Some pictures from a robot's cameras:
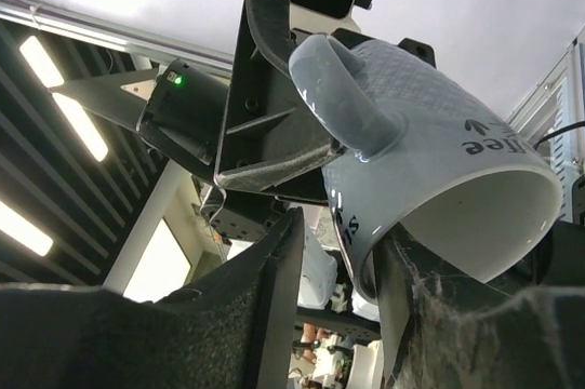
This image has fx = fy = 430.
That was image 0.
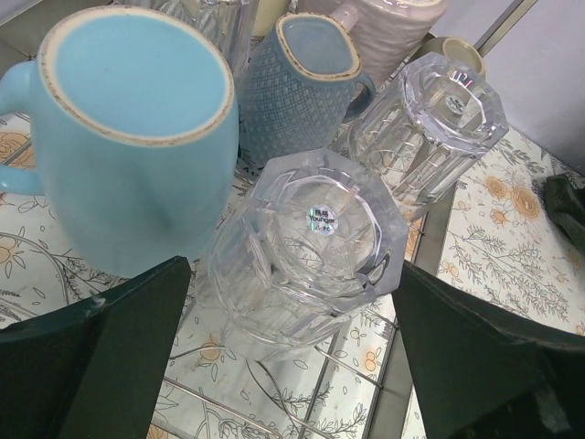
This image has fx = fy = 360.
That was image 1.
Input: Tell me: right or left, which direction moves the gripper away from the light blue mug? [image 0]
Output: left
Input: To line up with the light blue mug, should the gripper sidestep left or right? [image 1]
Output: left
